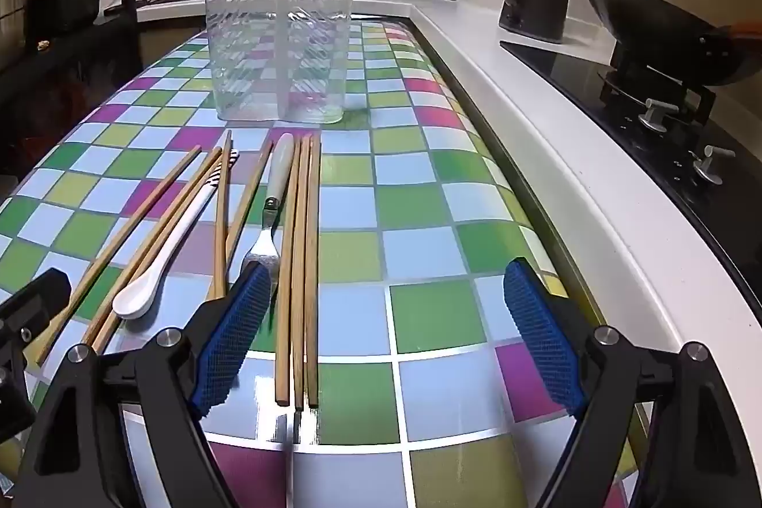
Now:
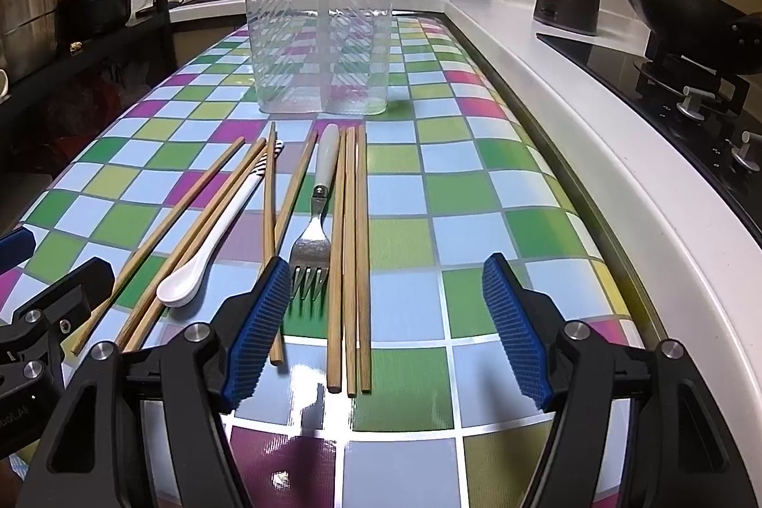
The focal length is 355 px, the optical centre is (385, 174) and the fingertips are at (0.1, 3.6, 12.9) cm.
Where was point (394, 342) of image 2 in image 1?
[340, 356]
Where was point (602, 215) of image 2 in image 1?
[555, 229]
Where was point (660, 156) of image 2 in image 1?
[618, 169]
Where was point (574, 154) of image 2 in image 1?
[530, 167]
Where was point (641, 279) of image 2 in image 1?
[593, 294]
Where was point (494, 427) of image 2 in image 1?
[439, 442]
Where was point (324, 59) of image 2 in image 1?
[282, 65]
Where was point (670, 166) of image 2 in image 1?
[627, 181]
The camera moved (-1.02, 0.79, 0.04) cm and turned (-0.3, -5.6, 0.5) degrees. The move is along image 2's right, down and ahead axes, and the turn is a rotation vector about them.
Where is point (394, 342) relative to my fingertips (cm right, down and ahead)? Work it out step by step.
Match in image 1: (340, 356)
Lens distortion: too large to triangulate
Depth by eye: about 16.2 cm
Right of the camera: about 0.4 cm
Down from the camera: about 8.3 cm
Offset = (right, down, depth) - fingertips = (0.4, 8.3, 16.2) - (0.1, 3.6, 12.9) = (0.3, 4.7, 3.3) cm
Is that point where the fingertips would close? no
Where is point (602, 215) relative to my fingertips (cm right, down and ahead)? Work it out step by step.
Match in image 1: (555, 229)
Lens distortion: large, but it has little effect on this depth
Corrected for the turn = (555, 229) rotated by (0.3, 5.6, -0.5) degrees = (600, 228)
Disparity in y = 228 - 215 = 13 px
Pixels from centre = 228 - 174 = 54 px
Depth = (focal length * move down - pixels from centre * move ahead) / disparity = (355 * 0.79 - 54 * 0.04) / 13 = (280.45 - 2.16) / 13 = 278.29 / 13 = 21.4 cm
Right of the camera: about 15.2 cm
Down from the camera: about 2.9 cm
Offset = (right, down, depth) - fingertips = (15.2, 2.9, 21.4) - (0.1, 3.6, 12.9) = (15.1, -0.7, 8.5) cm
Is that point where the fingertips would close? no
